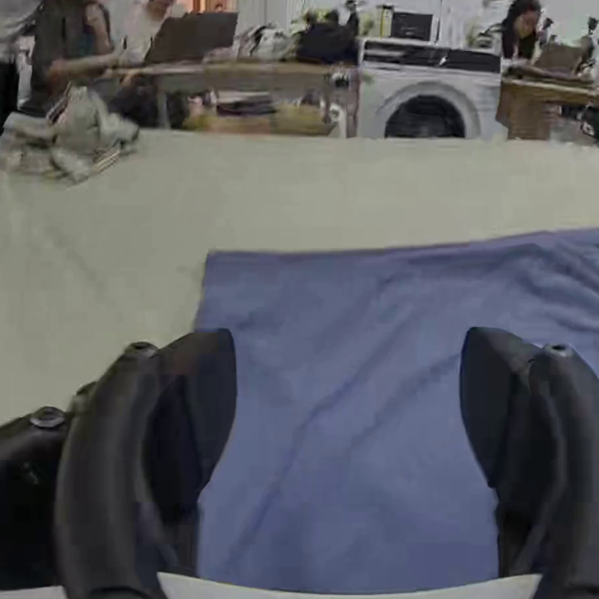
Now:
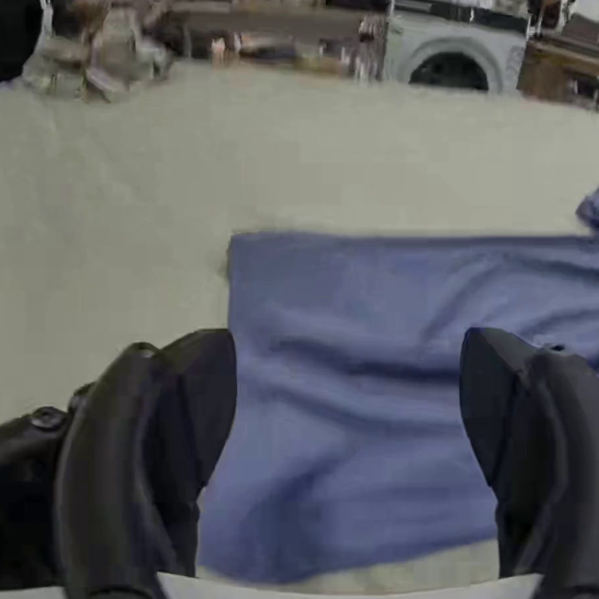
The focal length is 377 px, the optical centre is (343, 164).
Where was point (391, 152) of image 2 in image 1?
[353, 224]
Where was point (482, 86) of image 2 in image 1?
[459, 127]
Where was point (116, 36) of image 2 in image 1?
[80, 115]
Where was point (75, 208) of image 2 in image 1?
[37, 306]
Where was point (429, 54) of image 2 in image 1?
[402, 100]
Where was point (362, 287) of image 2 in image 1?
[306, 390]
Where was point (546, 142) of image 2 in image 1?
[522, 190]
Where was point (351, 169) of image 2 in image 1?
[309, 250]
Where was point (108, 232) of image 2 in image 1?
[67, 332]
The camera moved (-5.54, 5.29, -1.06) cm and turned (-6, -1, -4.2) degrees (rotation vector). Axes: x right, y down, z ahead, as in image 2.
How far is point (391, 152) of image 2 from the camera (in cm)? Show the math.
In image 1: (353, 224)
Lens distortion: small
Without the rotation = (353, 224) rotated by (6, 1, 4.2) degrees = (357, 185)
Shift in x = 357 - 391 = -34 px
Pixels from centre = 357 - 343 = 14 px
Depth = (focal length * move right - pixels from centre * move ahead) / shift = (377 * (-5.54) - 14 * (-1.06)) / (-34) = (-2088.58 - (-14.84)) / (-34) = -2073.74 / (-34) = 61.0 cm
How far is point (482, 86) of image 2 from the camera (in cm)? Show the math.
In image 1: (459, 127)
Lens distortion: too large to triangulate
Depth: about 150.0 cm
